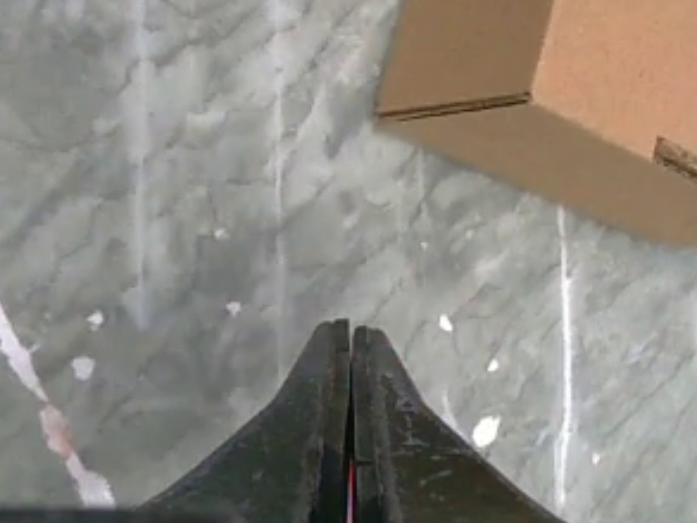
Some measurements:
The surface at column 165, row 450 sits 17.9 cm from the camera.
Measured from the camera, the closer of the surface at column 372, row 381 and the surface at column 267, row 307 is the surface at column 372, row 381.
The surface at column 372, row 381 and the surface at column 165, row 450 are 7.1 cm apart.
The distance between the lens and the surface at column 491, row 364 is 21.9 cm.
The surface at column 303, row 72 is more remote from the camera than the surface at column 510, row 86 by 3.1 cm.
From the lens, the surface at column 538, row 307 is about 22.6 cm away.
